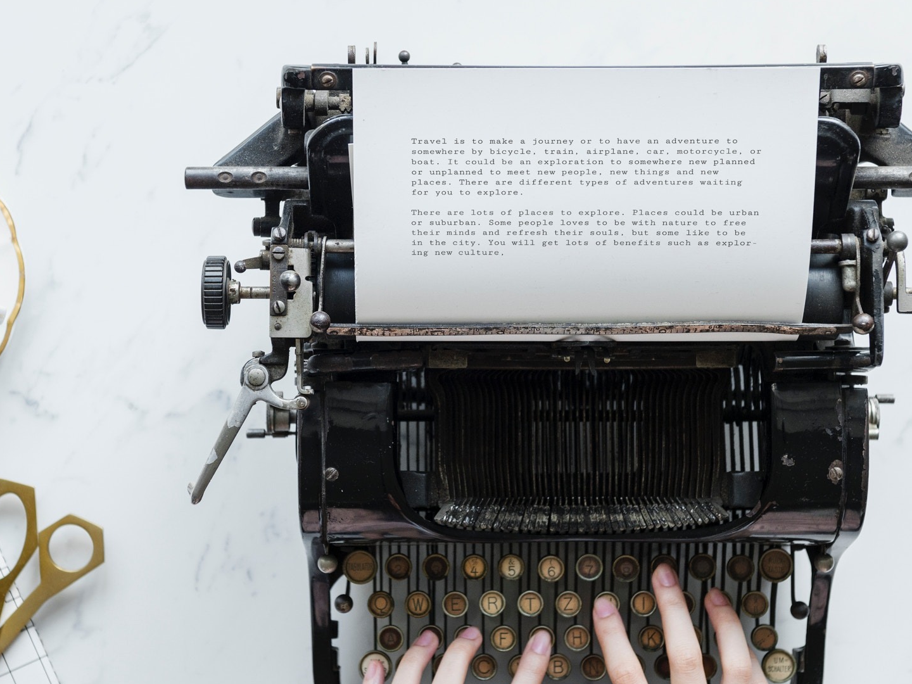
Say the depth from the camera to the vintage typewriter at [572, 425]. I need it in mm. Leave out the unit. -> 622
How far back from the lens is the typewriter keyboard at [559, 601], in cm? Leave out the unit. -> 64.5
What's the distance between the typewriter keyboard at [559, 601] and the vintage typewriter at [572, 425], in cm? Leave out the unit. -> 8.5
